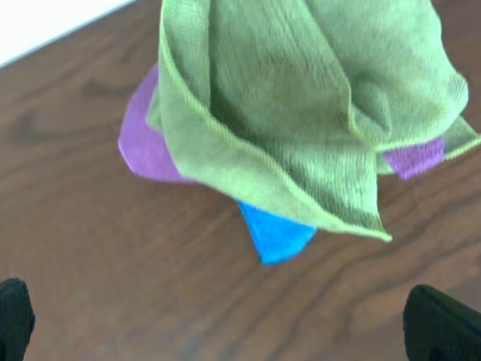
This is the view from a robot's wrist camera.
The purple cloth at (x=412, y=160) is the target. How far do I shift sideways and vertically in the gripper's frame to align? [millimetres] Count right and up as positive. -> [121, -21]
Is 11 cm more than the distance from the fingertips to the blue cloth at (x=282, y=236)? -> No.
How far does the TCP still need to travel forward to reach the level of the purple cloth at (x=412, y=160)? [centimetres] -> 14.8
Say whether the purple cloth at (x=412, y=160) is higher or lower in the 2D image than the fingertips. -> Higher.
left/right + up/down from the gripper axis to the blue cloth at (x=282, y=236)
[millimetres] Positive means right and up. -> [49, -90]
